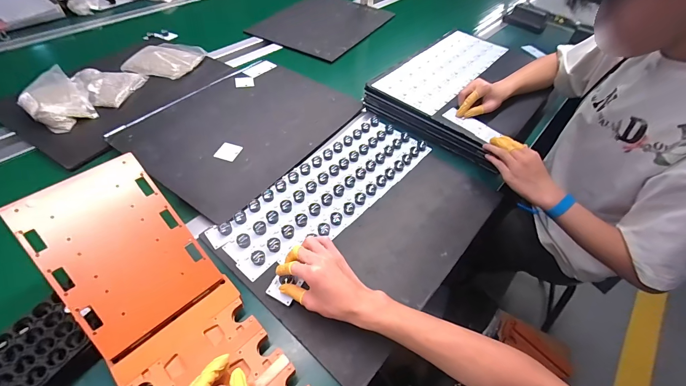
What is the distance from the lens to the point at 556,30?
118.2 cm

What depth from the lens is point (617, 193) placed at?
0.597 meters

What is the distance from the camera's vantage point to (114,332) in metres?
0.397

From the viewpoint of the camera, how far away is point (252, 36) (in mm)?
1058

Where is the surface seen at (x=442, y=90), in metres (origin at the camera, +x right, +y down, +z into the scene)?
(0.246, -0.254, 0.783)

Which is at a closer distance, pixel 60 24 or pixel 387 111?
pixel 387 111

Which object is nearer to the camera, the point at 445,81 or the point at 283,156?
the point at 283,156

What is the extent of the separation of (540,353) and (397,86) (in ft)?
2.829

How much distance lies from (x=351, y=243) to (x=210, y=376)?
0.284 meters

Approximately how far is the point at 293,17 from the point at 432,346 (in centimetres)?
113.5

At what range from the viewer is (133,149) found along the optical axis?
2.149ft

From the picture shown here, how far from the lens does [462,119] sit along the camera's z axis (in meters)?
0.710

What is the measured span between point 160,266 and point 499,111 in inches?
30.92

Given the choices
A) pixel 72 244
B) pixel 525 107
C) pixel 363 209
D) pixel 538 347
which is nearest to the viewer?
pixel 72 244

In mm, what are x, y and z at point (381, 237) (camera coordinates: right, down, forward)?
(69, 81, 571)

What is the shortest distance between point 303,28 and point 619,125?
0.931 m

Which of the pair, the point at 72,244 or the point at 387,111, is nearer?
the point at 72,244

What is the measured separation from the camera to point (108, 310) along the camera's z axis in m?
0.400

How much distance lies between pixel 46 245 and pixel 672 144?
2.922ft

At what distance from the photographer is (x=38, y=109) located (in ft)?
2.213

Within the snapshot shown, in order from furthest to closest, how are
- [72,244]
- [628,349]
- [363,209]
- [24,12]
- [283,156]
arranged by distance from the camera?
[628,349]
[24,12]
[283,156]
[363,209]
[72,244]

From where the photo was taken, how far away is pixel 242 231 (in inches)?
22.31

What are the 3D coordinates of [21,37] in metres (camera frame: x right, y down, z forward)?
(-0.976, -0.473, 0.957)
